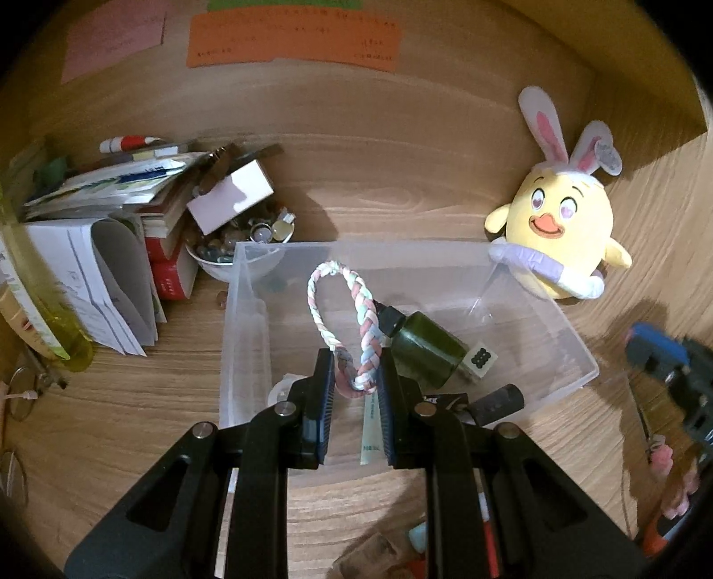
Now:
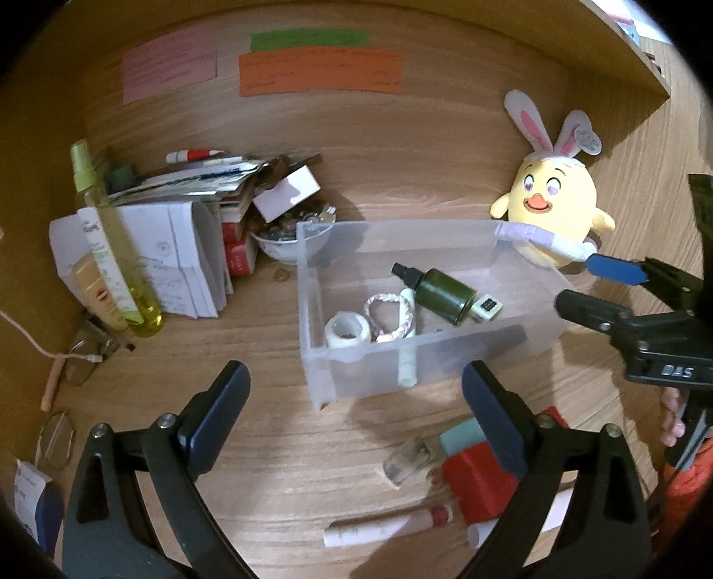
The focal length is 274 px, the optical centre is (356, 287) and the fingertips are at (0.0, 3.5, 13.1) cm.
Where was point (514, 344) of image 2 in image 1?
[508, 413]
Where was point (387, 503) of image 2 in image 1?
out of view
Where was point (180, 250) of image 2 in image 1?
[89, 282]
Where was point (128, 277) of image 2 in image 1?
[46, 308]
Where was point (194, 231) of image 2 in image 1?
[99, 261]
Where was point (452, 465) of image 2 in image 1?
[420, 570]
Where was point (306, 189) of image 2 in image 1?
[255, 192]
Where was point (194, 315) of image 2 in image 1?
[122, 351]
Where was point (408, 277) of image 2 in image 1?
[384, 319]
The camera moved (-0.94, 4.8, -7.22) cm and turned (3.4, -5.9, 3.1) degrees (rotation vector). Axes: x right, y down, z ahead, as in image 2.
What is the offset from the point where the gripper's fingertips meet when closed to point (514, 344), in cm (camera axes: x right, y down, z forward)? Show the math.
Same point in image 1: (508, 413)
Lens distortion: too large to triangulate
Estimated depth ≈ 20.8 cm
Right of the camera ≈ 13.8 cm
Down from the camera ≈ 5.0 cm
From the fingertips = (right, down, depth) - fingertips = (13.8, 5.0, 20.8) - (0.0, 3.5, 13.1) = (13.8, 1.5, 7.7) cm
If I closed now, would that point be between the fingertips? no
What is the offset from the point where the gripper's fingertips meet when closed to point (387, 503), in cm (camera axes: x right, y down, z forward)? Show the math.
Same point in image 1: out of view, so can't triangulate
Estimated depth ≈ 14.4 cm
Right of the camera ≈ 2.1 cm
Down from the camera ≈ 14.8 cm
From the fingertips = (right, down, depth) - fingertips = (2.1, 14.8, 14.4) - (0.0, 3.5, 13.1) = (2.1, 11.3, 1.3) cm
If I closed now, would that point be between the fingertips? no
